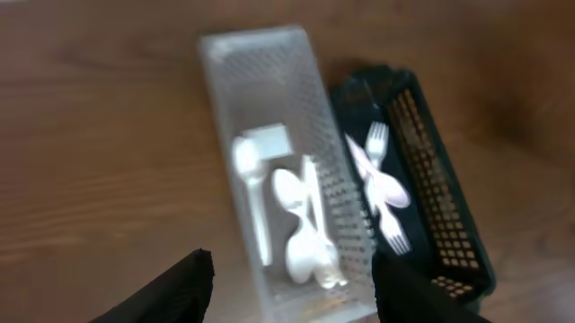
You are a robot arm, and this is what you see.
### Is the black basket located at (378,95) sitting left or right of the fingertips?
Right

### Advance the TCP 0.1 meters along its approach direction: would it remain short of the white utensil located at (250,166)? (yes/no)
Yes

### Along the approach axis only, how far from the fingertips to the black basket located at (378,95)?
13.9 inches

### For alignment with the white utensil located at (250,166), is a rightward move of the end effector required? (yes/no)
No

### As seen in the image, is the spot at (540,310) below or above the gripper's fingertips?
Below

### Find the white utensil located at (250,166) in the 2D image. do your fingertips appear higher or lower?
Lower

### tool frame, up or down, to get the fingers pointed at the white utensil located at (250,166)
Down

